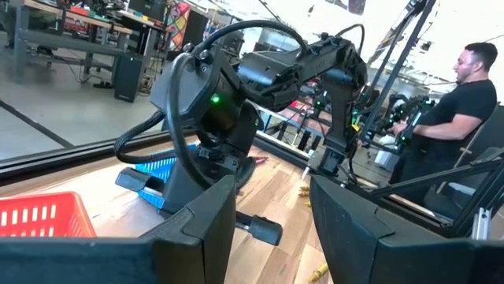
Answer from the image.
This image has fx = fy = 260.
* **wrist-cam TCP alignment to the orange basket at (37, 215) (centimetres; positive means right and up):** (-21.9, -9.2)
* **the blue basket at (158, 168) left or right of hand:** left
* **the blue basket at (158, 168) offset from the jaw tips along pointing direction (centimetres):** 27.3
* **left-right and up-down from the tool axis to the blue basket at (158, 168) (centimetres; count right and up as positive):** (-16.3, -12.0)
